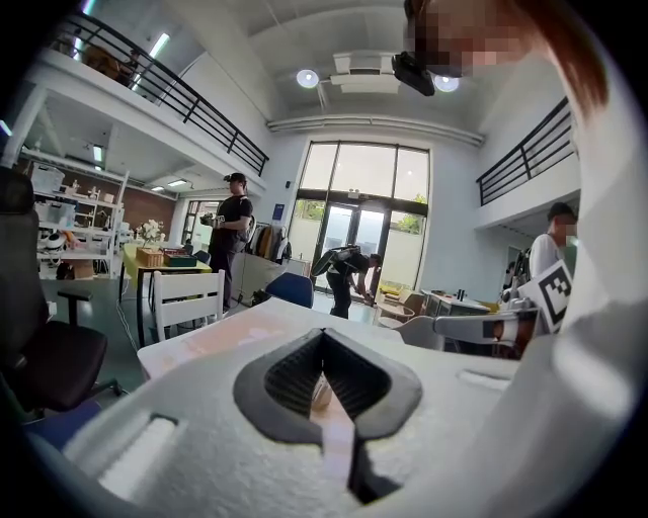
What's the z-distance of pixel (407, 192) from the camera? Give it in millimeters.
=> ~3451 mm
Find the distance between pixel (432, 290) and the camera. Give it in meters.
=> ~2.393 m
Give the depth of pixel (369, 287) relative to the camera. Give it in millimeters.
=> ~3632 mm
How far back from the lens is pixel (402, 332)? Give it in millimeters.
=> ~951 mm
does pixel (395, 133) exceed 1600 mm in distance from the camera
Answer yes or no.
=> yes
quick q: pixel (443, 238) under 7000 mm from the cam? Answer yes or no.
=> yes
